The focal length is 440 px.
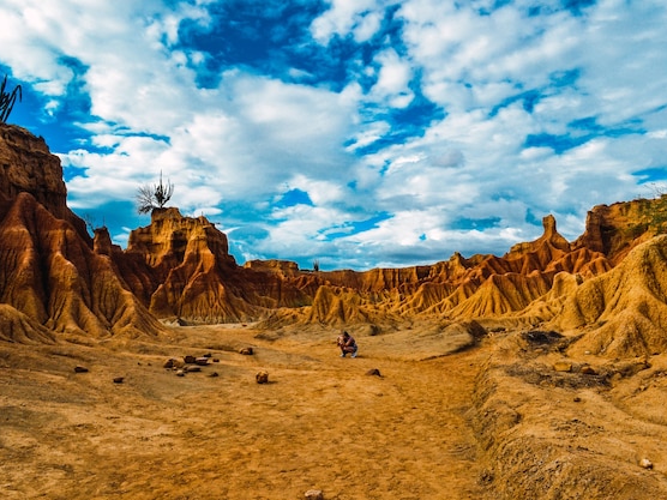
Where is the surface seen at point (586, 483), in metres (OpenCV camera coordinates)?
(3.25, 3.02, 5.85)

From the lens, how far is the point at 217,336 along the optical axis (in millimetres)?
35871

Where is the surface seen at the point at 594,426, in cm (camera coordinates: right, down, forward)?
(481, 326, 840)

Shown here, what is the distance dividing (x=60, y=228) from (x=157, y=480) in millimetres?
28777

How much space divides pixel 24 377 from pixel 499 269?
7291 centimetres

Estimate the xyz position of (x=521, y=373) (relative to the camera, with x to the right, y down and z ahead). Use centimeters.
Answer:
(589, 389, 1421)

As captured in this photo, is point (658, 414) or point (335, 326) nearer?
point (658, 414)

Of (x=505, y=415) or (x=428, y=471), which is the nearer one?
(x=428, y=471)

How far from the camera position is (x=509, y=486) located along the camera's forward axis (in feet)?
23.0

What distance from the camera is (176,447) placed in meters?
9.70

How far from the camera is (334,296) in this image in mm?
49750

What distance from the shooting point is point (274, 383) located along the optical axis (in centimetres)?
1750

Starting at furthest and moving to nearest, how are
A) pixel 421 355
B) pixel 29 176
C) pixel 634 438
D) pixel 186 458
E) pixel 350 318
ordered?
pixel 350 318
pixel 29 176
pixel 421 355
pixel 186 458
pixel 634 438

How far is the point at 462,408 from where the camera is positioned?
13441 millimetres

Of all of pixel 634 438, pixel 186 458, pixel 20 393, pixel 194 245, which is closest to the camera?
pixel 634 438

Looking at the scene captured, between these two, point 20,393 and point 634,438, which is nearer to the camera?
point 634,438

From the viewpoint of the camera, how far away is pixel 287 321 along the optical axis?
4875cm

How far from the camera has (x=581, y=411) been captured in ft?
31.3

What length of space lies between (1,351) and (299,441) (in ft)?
39.7

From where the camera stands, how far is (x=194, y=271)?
2732 inches

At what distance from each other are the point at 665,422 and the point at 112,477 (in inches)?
404

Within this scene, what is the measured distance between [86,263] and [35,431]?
24729 mm

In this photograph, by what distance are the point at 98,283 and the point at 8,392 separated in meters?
20.5
